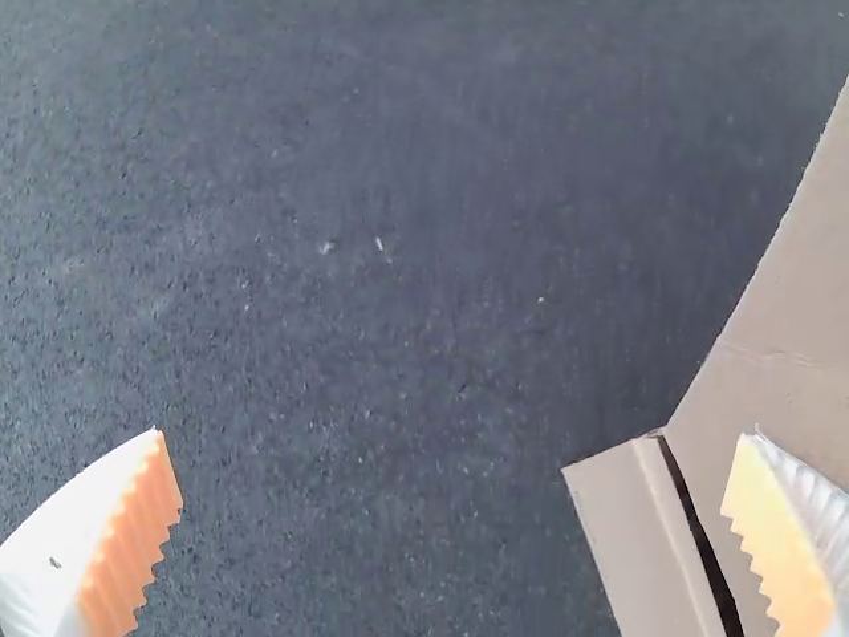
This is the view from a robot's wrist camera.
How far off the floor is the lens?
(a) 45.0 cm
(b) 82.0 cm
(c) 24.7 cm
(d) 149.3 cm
c
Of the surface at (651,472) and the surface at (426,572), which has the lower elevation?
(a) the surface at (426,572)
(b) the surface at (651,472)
a
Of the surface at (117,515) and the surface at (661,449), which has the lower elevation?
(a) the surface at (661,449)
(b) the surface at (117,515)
a
